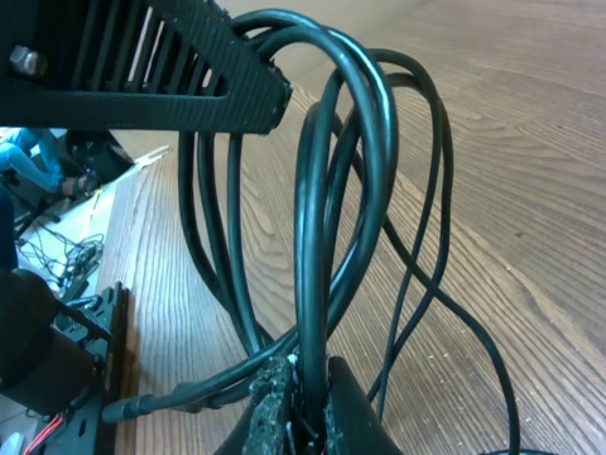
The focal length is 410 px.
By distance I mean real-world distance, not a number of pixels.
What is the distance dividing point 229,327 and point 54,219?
2.75 m

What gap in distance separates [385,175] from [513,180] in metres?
0.34

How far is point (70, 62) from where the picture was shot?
10.8 cm

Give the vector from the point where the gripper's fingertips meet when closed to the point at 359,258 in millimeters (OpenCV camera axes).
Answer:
(10, -26, 10)

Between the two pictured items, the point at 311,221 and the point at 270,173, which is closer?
the point at 311,221

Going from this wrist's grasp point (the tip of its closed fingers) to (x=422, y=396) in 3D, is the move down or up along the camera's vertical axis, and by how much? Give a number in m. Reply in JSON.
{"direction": "down", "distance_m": 0.081}

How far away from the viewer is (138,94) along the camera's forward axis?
0.361 feet

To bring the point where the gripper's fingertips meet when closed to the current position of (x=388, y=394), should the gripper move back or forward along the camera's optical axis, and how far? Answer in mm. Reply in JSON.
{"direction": "forward", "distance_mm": 193}

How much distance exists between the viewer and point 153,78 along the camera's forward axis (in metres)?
0.11

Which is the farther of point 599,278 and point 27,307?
point 27,307

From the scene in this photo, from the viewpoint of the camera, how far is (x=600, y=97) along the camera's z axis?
0.41 metres

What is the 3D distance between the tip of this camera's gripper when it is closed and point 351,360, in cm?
23.8

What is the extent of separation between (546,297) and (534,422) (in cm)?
9.1

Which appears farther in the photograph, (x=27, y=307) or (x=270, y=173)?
(x=270, y=173)

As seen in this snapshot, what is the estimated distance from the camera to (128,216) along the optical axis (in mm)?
704

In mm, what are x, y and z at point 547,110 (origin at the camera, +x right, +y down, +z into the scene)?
(267, -128, 433)

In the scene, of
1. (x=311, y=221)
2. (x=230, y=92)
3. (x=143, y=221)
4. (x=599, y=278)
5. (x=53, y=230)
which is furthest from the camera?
(x=53, y=230)

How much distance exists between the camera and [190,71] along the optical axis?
0.371 ft

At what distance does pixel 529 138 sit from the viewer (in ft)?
1.36

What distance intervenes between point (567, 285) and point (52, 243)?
105.65 inches

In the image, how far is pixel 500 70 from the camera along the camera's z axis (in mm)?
534

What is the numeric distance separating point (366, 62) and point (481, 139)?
1.296ft

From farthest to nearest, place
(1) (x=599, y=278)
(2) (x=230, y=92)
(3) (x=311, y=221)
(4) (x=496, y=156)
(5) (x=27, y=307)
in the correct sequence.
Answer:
1. (4) (x=496, y=156)
2. (5) (x=27, y=307)
3. (1) (x=599, y=278)
4. (2) (x=230, y=92)
5. (3) (x=311, y=221)

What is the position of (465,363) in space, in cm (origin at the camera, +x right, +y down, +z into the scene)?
(11.3, 9.4, 27.9)

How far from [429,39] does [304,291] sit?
0.74m

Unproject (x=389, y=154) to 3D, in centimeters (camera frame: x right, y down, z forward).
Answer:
(2.1, -1.7, 9.8)

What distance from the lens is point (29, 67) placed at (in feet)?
0.33
